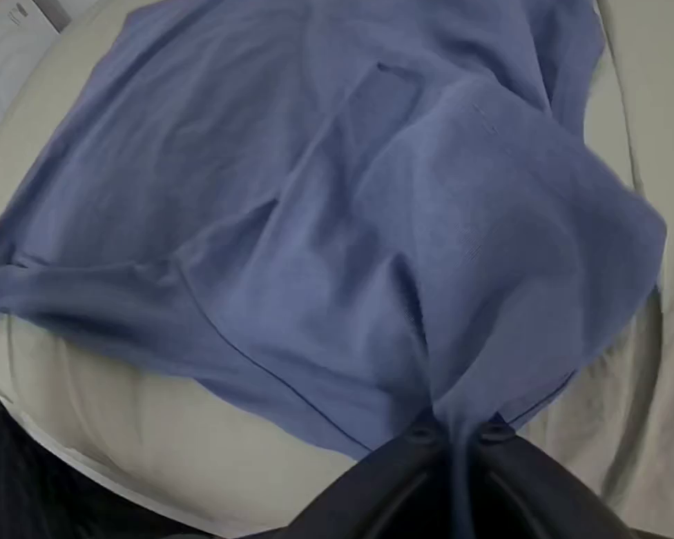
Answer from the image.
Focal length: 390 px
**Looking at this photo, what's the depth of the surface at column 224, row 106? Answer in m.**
0.267m or so.

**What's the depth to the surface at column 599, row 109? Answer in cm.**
Looks like 15.0cm.

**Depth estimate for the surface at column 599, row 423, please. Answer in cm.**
Its depth is about 11.1cm.

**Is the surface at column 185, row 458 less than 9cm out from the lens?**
no

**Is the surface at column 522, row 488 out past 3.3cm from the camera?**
yes

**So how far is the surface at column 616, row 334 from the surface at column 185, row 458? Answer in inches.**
8.0in or so.

